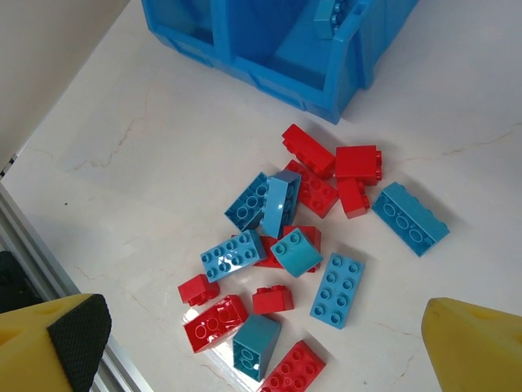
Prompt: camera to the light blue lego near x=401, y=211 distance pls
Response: 29.3 cm or so.

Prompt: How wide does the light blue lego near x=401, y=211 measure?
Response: Best guess: 3.6 cm.

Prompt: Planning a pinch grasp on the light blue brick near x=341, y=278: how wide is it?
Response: That'd be about 3.1 cm.

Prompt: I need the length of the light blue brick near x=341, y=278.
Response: My estimate is 6.4 cm.

